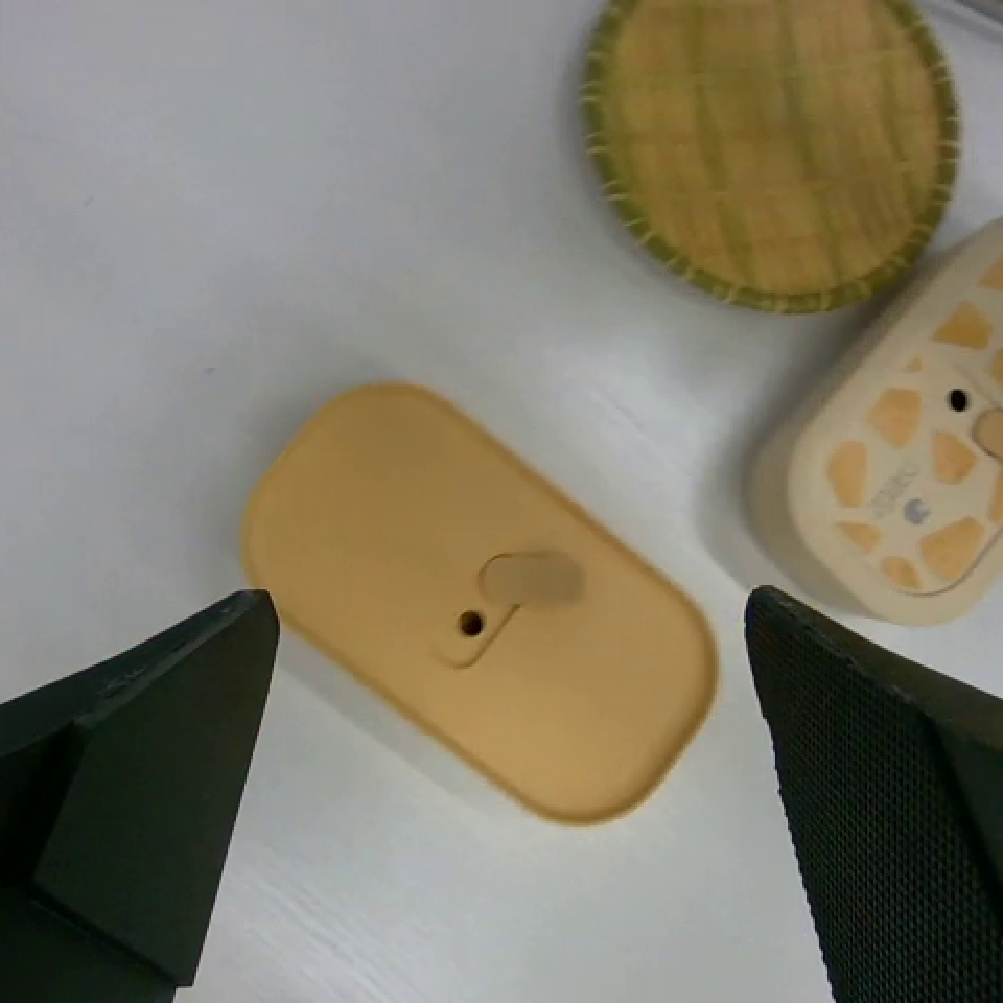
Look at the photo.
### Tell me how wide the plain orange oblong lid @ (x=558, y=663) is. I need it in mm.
99 mm

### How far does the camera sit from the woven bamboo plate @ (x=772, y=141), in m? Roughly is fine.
0.38 m

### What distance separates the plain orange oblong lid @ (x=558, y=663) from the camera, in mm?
307 mm

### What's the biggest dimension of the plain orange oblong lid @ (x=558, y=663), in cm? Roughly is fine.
19 cm

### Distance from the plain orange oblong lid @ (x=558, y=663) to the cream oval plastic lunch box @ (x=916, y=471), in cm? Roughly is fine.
17 cm

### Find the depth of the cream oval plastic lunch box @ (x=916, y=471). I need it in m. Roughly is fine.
0.33 m

